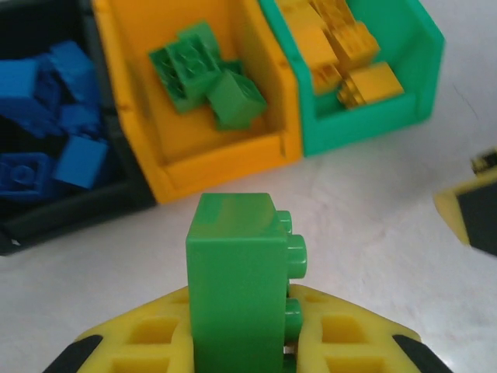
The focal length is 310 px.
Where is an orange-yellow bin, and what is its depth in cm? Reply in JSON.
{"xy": [199, 147], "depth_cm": 27.8}
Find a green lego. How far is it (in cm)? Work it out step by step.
Location: (244, 256)
Edge pixels: (189, 283), (286, 283)
Size in pixels = 286 - 189 = 97 px
Actual size ≈ 2.0 cm
Distance from the camera = focal length × actual size / size in pixels = 310 × 2.0 / 97 = 6.4 cm
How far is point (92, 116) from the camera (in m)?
0.25
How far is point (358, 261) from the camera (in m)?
0.26
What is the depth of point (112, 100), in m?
0.21
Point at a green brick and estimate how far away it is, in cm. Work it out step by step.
Location: (159, 57)
Edge pixels: (149, 53), (194, 108)
Size in pixels = √((194 - 149)² + (108 - 53)²) = 71 px
Actual size ≈ 6.4 cm
Distance from the camera = focal length × actual size / size in pixels = 310 × 6.4 / 71 = 27.9 cm
